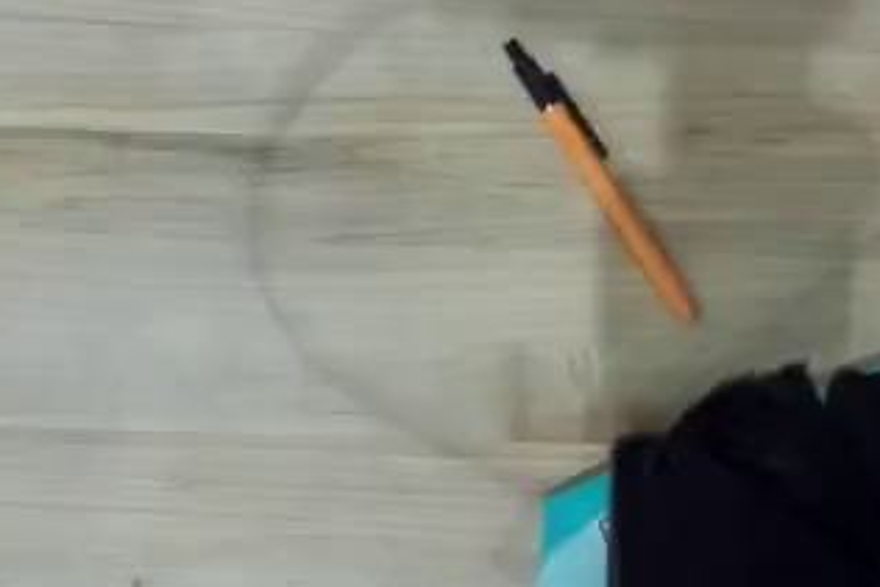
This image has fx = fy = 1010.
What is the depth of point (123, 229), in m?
0.45
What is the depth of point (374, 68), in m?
0.44
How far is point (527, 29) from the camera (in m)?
0.44
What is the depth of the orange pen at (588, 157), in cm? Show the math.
Real size ~ 14.8 cm
Endpoints: (510, 40), (696, 318)
Apparent size = sqrt((696 - 510)**2 + (318 - 40)**2) = 334 px
Depth = focal length * real size / apparent size = 1010 * 14.8 / 334 = 44.8 cm
